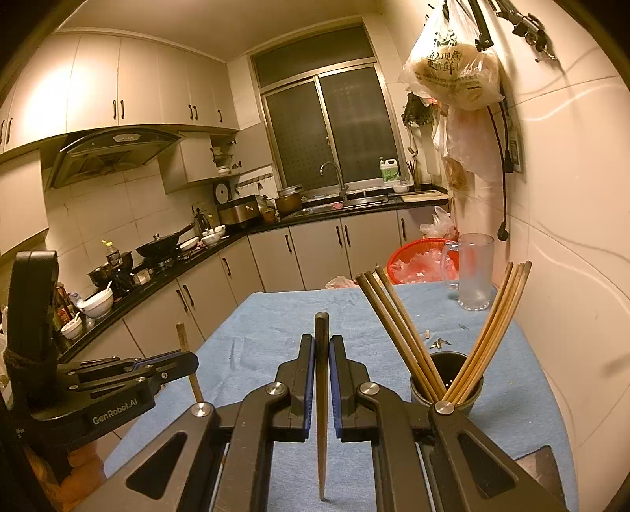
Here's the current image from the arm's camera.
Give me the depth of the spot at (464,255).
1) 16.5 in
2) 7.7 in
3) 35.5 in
1
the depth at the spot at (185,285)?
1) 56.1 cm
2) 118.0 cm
2
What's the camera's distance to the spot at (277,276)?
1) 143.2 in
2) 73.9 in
2
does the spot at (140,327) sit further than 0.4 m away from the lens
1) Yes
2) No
1
